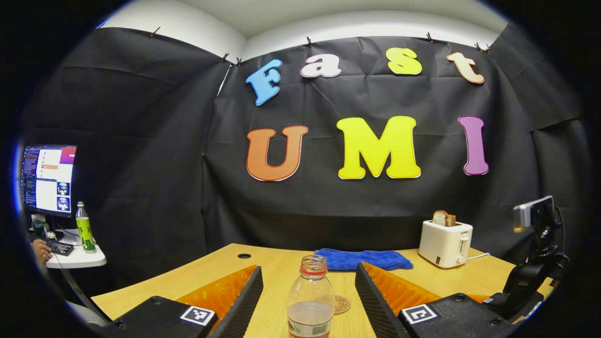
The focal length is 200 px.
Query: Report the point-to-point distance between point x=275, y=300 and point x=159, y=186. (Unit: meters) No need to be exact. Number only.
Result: 0.71
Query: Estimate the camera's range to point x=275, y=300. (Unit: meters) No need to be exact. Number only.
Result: 0.33
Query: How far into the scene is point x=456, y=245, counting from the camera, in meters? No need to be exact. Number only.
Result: 0.37
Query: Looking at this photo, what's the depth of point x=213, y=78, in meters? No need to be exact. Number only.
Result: 1.02
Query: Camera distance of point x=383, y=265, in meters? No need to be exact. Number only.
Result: 0.46
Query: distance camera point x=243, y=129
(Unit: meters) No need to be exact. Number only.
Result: 0.91
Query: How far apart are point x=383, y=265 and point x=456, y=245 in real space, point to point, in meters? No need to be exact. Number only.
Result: 0.23
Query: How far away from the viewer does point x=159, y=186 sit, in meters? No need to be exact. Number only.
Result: 0.68
